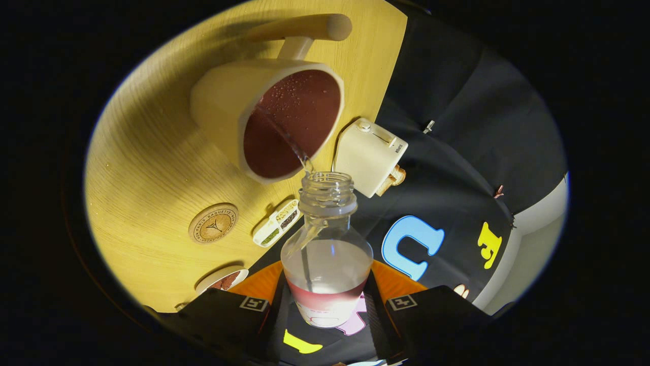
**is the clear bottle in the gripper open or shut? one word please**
open

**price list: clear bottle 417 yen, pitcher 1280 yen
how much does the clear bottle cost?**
the clear bottle costs 417 yen.

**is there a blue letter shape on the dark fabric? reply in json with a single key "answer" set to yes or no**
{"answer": "yes"}

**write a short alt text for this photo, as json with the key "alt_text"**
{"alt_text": "water being poured from a pale pitcher into a clear bottle held by a gripper, with a wooden surface and dark fabric behind"}

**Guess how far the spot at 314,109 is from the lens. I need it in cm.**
9.7 cm

